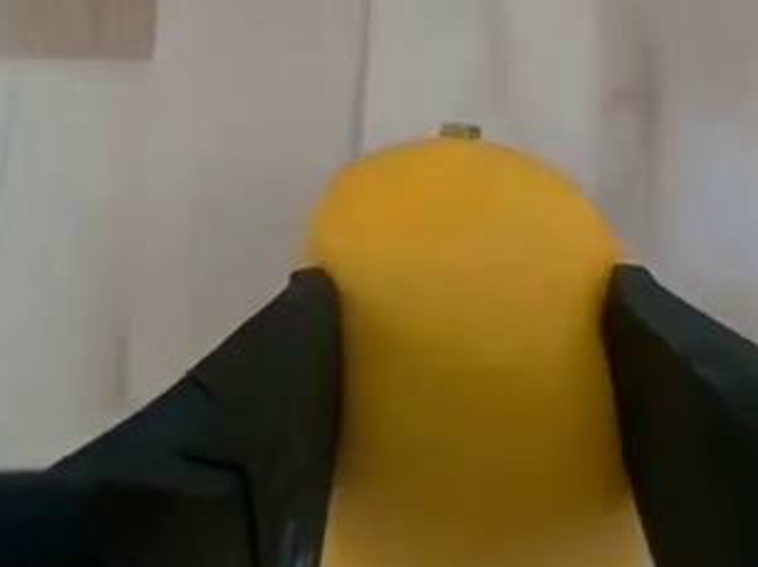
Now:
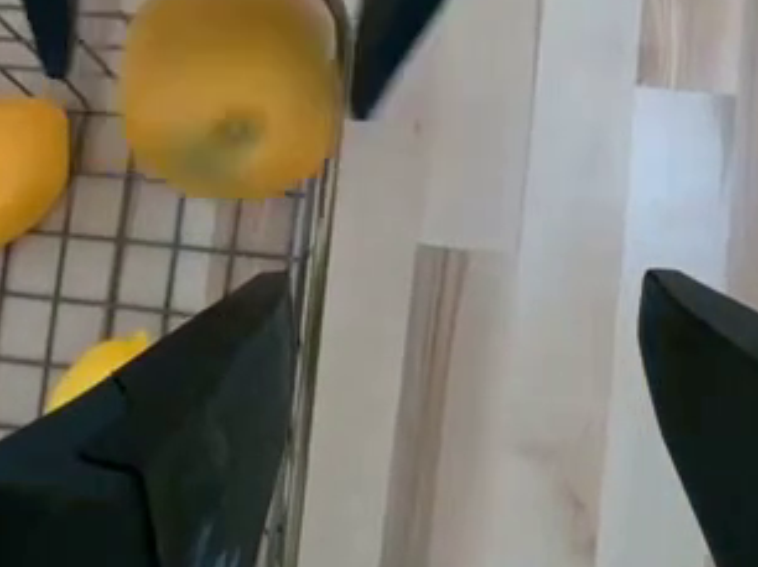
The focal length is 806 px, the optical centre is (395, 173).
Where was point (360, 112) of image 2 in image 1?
moved
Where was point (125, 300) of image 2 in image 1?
out of view
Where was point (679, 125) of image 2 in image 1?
out of view
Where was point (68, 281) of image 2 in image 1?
out of view
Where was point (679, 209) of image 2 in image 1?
out of view
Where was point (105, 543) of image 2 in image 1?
on the gripper
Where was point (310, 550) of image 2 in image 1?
out of view
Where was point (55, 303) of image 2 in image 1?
out of view
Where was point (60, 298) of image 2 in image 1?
out of view
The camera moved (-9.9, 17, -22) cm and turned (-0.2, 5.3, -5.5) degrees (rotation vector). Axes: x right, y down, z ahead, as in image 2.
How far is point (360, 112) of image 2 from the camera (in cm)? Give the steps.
Match in image 1: it moved, so can't triangulate
Depth ≈ 18.1 cm
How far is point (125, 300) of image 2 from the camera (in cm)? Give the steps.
Match in image 1: out of view, so can't triangulate
Depth ≈ 35.0 cm
